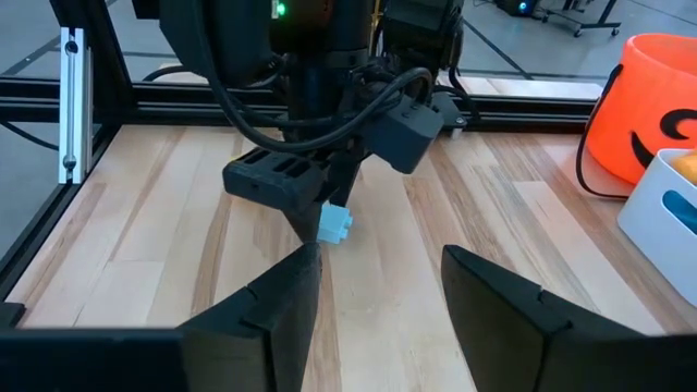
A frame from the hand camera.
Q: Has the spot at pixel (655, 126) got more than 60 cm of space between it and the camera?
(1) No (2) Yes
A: 1
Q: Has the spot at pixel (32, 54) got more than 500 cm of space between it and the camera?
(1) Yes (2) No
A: 2
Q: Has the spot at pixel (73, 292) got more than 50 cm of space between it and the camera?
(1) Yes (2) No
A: 2
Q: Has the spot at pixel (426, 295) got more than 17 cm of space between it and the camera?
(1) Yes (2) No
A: 1
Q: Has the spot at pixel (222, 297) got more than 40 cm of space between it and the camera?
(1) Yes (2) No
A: 2
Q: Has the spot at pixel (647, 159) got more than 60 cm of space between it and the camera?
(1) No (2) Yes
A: 1
